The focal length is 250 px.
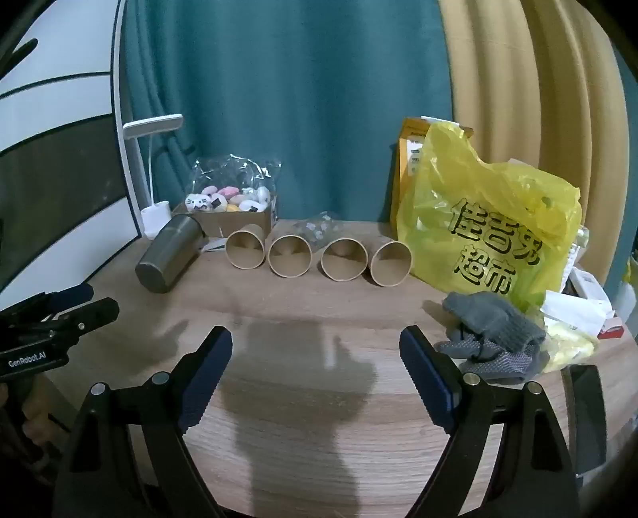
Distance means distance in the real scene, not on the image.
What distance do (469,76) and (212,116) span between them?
609 mm

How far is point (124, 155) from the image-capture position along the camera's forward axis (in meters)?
0.452

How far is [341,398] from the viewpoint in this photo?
22.1 centimetres

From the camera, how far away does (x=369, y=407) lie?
0.686 feet

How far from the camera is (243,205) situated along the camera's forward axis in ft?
1.711

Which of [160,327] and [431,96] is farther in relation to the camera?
[431,96]

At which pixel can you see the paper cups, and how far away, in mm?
(344,259), 416 mm

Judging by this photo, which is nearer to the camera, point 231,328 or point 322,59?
point 231,328

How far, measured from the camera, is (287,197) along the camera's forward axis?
0.598 meters

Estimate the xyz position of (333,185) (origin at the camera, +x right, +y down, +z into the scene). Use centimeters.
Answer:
(3.9, -17.8, 56.3)

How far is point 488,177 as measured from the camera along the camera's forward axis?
24.6cm

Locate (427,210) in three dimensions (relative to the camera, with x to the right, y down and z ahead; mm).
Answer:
(176, -81, 360)

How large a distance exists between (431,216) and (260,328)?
0.306 meters

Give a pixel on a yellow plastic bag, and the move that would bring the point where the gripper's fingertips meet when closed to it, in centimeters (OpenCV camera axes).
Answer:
[490,227], offset (25.8, -8.7, 16.9)

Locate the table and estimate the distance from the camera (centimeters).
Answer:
(302, 398), 22.2 centimeters

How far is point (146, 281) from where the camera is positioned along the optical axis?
348 millimetres

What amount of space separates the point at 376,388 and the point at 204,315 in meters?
0.253

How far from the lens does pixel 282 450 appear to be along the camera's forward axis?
0.173 metres

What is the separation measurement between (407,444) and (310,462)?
3.54 inches

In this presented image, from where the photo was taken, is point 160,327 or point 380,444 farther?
point 160,327
